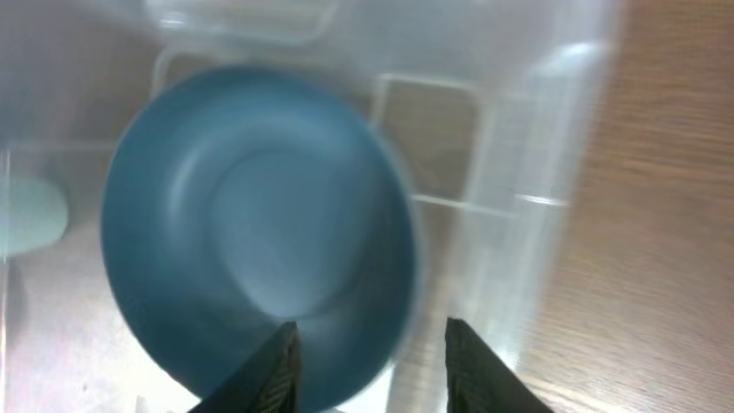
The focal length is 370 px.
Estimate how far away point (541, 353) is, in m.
0.241
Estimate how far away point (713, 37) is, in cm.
20.5
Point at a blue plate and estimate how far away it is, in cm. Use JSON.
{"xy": [258, 231], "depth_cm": 26.6}
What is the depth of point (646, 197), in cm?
21.9
